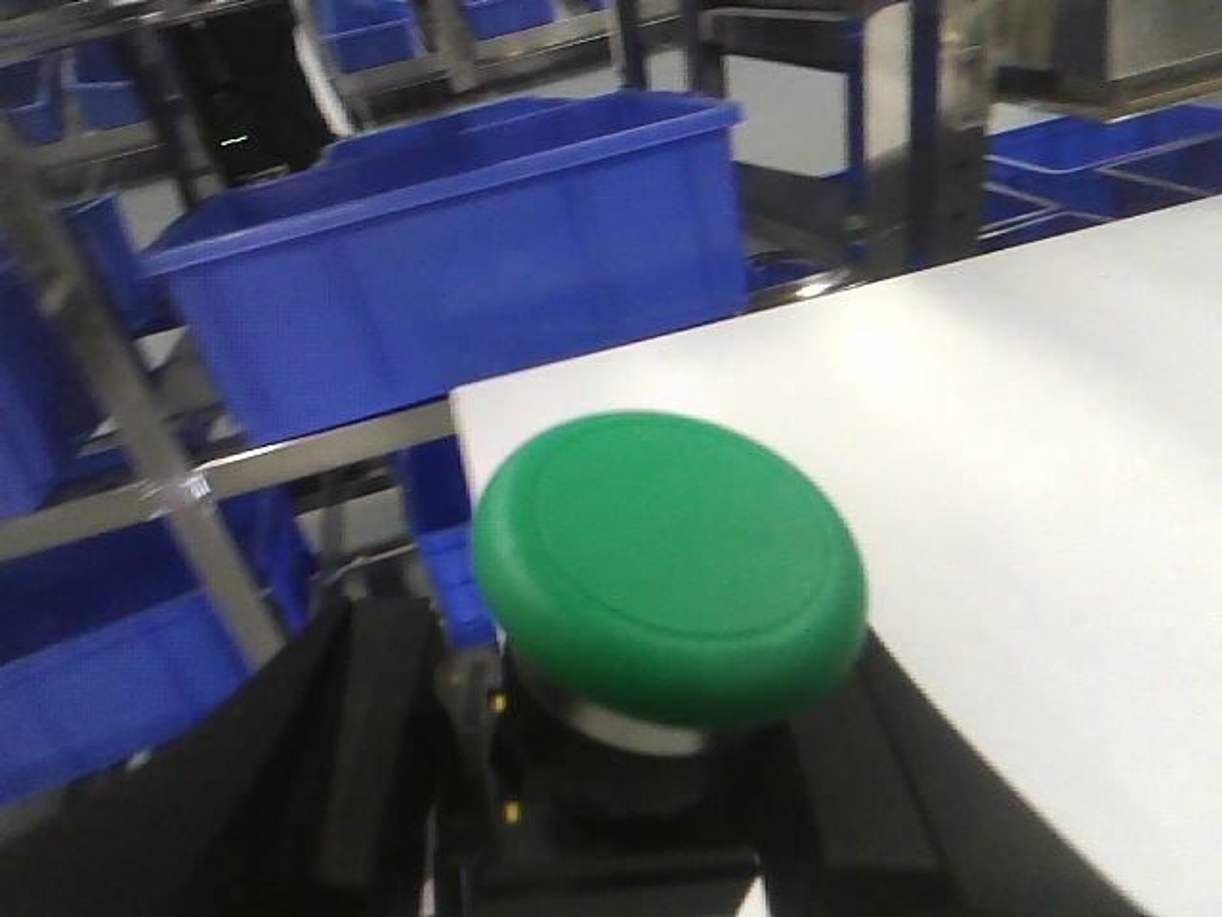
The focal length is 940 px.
Would you mind estimating how wide the green button at (x=663, y=564) is? Tell me briefly. The green button at (x=663, y=564) is roughly 37 mm across.
i need the depth for the green button at (x=663, y=564)
Use a full sentence. From the look of it, the green button at (x=663, y=564) is 87 mm from the camera.
